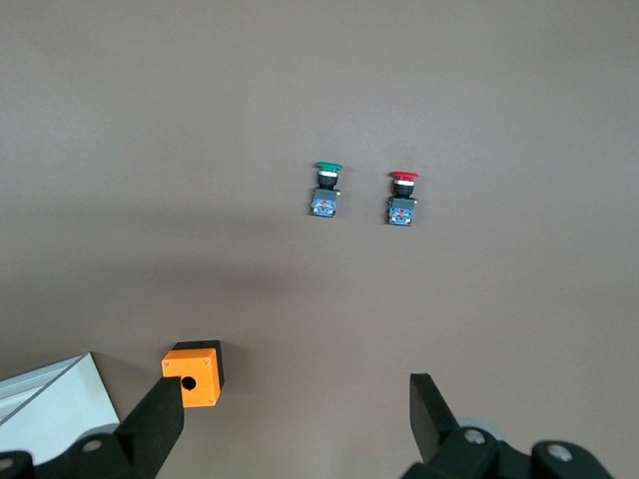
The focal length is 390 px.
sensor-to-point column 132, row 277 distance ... 23.8 inches
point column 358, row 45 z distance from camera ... 21.8 inches
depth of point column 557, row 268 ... 24.2 inches
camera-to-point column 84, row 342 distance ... 24.4 inches
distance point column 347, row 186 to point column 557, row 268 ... 14.3 inches
